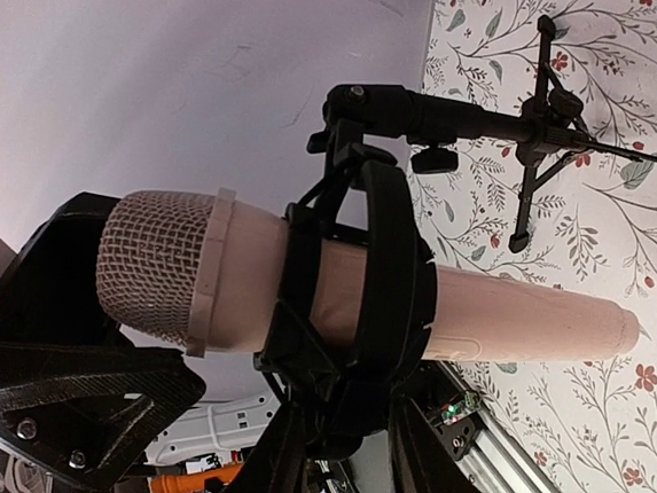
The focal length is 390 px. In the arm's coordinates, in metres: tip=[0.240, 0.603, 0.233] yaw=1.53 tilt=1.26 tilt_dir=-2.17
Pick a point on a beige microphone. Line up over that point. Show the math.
Beige microphone: at (190, 264)
Spot straight below the gripper: (346, 415)
Gap right in the image ≈ -0.013 m
Gap up in the image ≈ 0.041 m
Image right, in the arm's axes = (cos(yaw), sin(yaw)) = (cos(1.53), sin(1.53)) = (0.041, 0.999)
Image up, in the arm's axes = (-sin(yaw), cos(yaw)) = (-0.999, 0.041)
Move = gap right * image right + gap up * image up = -0.013 * (0.041, 0.999) + 0.041 * (-0.999, 0.041) = (-0.041, -0.011) m
Goal = tip + move = (0.240, 0.603) + (-0.041, -0.011) = (0.199, 0.592) m
Distance to move = sqrt((-0.041)^2 + (-0.011)^2) = 0.042 m
Already lined up (within 0.02 m)? 0.042 >= 0.02, so no
